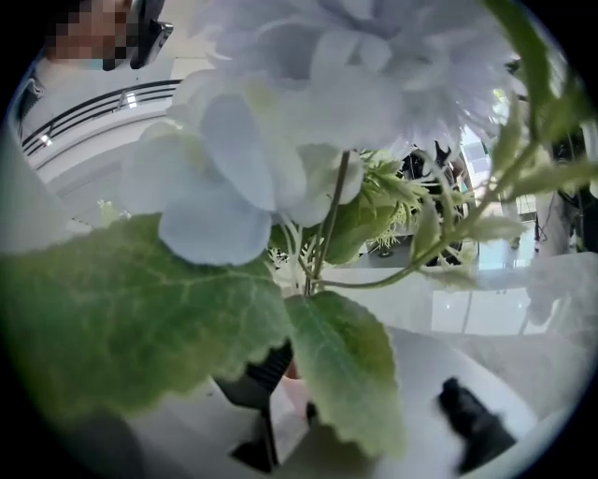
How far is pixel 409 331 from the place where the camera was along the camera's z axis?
215 mm

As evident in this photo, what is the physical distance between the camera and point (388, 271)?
474mm

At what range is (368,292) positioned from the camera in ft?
1.298
